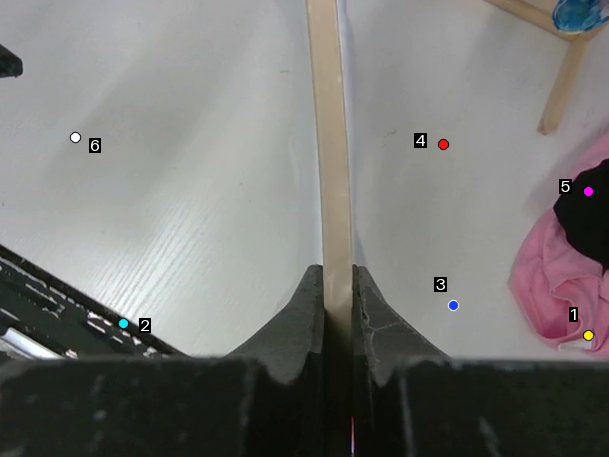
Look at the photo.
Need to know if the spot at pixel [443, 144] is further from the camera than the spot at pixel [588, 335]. Yes.
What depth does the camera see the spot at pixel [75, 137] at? 489 millimeters.
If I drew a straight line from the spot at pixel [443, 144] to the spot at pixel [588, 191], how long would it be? 156 millimeters.
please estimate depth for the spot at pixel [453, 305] 471 millimeters.
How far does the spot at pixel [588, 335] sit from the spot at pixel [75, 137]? 557 millimeters.
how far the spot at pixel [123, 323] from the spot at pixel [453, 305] 332 millimeters.
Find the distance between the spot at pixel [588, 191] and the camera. 433 millimeters.
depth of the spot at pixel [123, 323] 459 millimeters.
